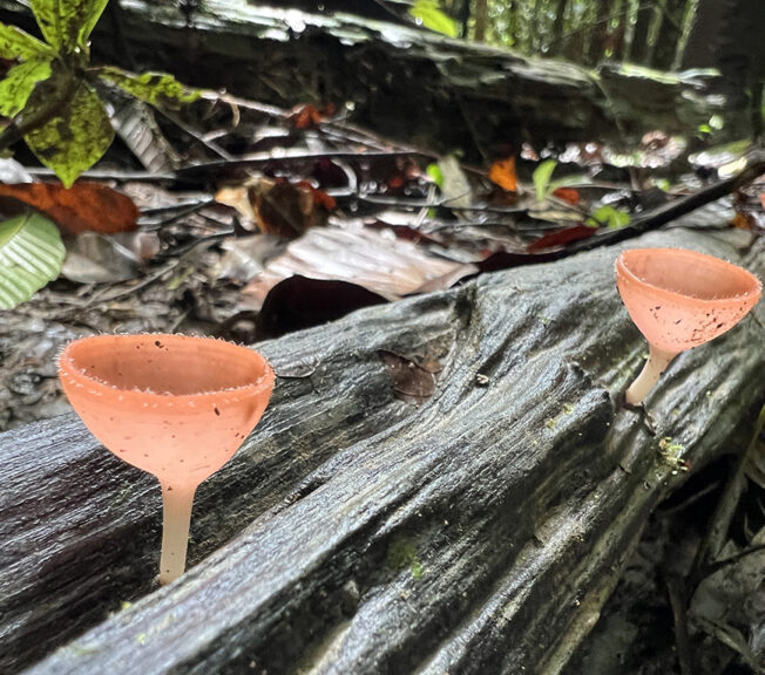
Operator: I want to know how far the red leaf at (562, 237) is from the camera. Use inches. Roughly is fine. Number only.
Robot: 14
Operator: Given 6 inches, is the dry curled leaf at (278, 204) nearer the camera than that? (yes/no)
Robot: No.
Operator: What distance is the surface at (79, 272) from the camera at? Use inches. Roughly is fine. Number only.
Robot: 12
